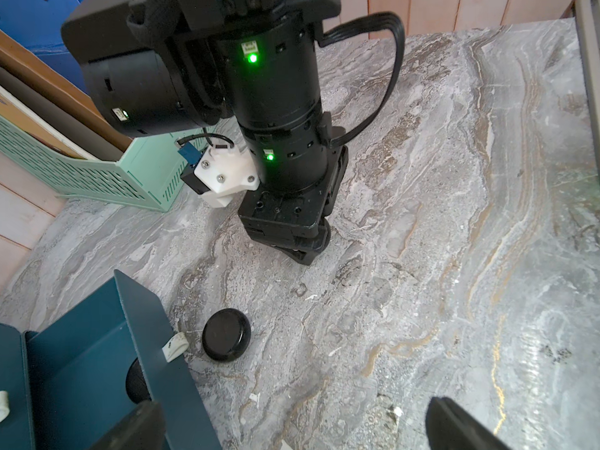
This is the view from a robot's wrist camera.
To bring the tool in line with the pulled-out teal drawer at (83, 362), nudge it left.
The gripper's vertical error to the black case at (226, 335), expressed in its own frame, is 10 cm down.
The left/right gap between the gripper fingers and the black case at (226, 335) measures 6 cm left.
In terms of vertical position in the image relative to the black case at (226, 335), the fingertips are further down.
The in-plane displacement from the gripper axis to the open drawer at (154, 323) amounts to 14 cm left and 10 cm down.
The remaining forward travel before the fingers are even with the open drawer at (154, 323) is 15 cm.
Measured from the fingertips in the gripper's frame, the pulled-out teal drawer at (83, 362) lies 23 cm left, 15 cm down and 16 cm forward.
